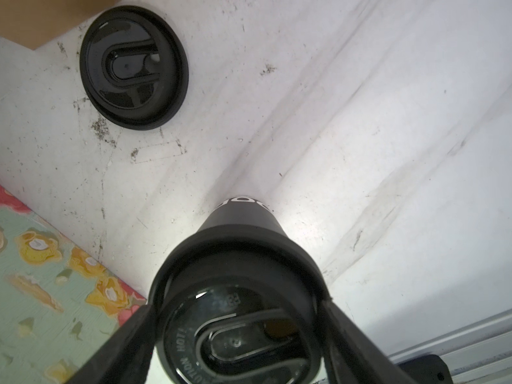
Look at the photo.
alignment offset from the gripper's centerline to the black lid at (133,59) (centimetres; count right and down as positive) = -7.7, -9.5
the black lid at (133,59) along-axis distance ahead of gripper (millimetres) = 136
